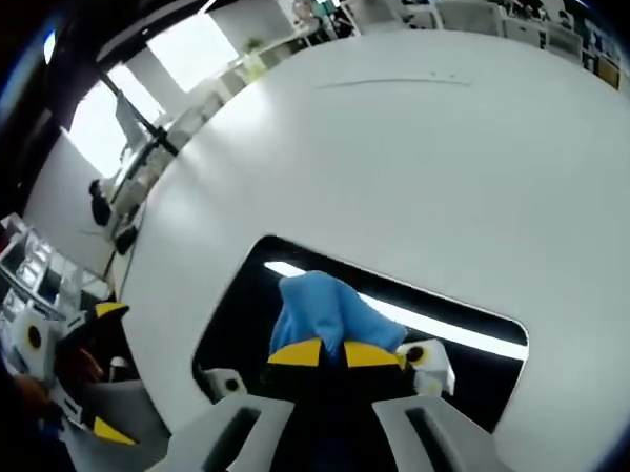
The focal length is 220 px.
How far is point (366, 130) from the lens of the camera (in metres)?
0.23

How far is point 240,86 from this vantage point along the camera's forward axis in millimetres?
3460

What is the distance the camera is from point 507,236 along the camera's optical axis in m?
0.11

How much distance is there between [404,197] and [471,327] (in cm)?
11.1

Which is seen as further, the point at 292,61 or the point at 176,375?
the point at 292,61

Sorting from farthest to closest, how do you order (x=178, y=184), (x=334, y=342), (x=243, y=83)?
(x=243, y=83) → (x=178, y=184) → (x=334, y=342)

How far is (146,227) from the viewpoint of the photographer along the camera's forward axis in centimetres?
39.3

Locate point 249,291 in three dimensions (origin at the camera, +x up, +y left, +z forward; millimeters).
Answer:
(-46, 55, 176)

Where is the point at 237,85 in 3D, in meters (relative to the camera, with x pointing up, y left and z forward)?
(2.944, 1.541, 3.421)

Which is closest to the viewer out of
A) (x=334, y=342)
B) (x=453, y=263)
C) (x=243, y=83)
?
(x=334, y=342)

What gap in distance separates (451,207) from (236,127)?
448mm

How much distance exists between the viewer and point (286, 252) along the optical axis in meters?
0.18

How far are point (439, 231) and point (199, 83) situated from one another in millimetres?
5072

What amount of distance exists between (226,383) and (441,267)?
184 millimetres

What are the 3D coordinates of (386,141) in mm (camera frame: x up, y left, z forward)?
(99, -74, 208)

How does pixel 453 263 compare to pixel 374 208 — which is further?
pixel 374 208

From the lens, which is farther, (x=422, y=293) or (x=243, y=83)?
(x=243, y=83)

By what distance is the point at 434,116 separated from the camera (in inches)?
7.95

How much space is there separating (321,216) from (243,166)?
176mm

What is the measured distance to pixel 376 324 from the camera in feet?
0.36

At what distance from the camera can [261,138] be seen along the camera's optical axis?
1.080 feet

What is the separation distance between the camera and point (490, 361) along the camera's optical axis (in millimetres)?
80

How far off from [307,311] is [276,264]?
0.07 metres
